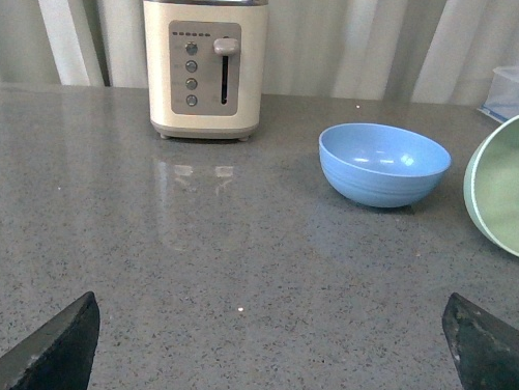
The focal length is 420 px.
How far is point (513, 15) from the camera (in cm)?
71.0
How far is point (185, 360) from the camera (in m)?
0.27
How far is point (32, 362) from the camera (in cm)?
7.3
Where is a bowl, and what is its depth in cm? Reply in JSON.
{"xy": [396, 152], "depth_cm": 48.1}
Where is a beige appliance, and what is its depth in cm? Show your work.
Position in the image: (204, 25)
Opposite edges: (147, 58), (263, 61)
Size in pixels = √((263 − 147)² + (61 − 58)²) = 116 px
Actual size ≈ 14.2 cm
Distance = focal length × actual size ÷ size in pixels = 420 × 14.2 ÷ 116 = 51.4 cm
